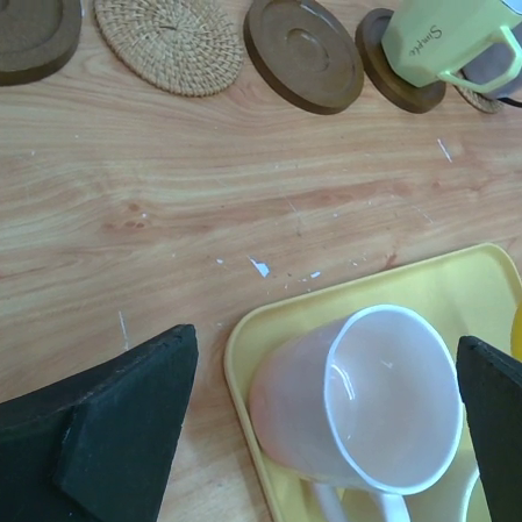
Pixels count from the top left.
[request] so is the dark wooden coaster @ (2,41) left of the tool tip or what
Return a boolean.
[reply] True
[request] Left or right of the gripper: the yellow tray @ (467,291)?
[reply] Easy: right.
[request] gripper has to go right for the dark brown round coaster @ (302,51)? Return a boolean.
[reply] False
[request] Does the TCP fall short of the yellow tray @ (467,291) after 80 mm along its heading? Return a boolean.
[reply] True
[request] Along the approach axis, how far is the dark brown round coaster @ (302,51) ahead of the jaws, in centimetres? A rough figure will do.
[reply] Roughly 30 cm.
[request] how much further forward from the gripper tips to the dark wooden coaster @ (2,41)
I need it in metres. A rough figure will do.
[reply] Something like 0.16 m.
